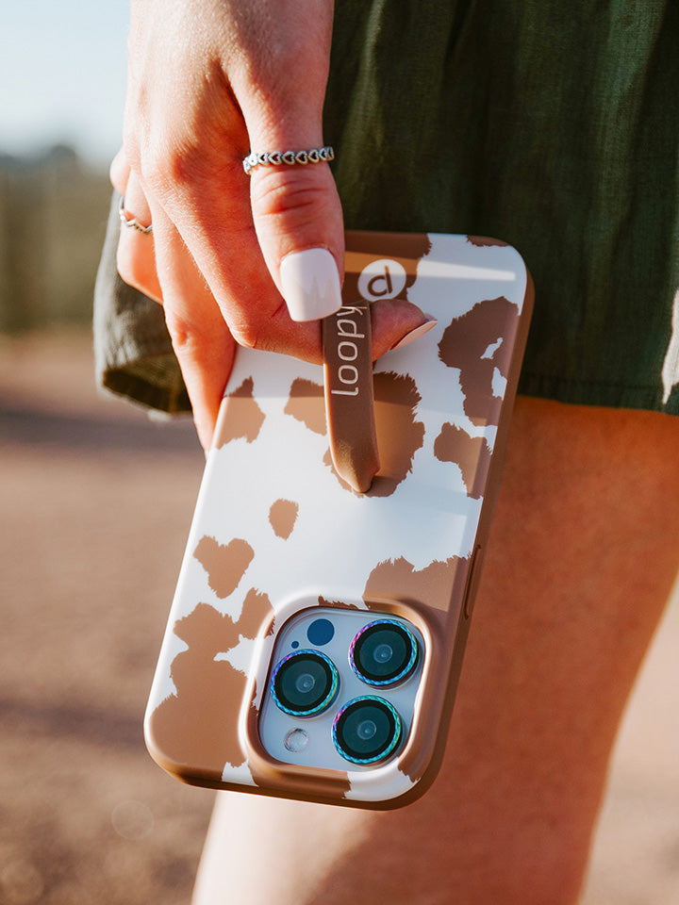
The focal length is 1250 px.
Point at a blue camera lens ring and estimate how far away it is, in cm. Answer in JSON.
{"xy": [389, 738], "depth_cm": 30.3}
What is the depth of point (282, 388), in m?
0.345
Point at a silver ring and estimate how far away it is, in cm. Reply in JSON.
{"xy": [287, 157], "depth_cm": 26.5}
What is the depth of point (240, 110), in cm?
27.2
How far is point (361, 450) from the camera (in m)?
0.314
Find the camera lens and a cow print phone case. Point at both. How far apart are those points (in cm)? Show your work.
Camera lens: pixel (305, 682), depth ≈ 31.8 cm
Cow print phone case: pixel (334, 552), depth ≈ 32.2 cm
Gap across the image ≈ 3.4 cm
Depth gap = 32.2 - 31.8 = 0.4 cm
Distance = √(gap across the image² + depth gap²) = √(3.4² + 0.4²) = 3.4 cm
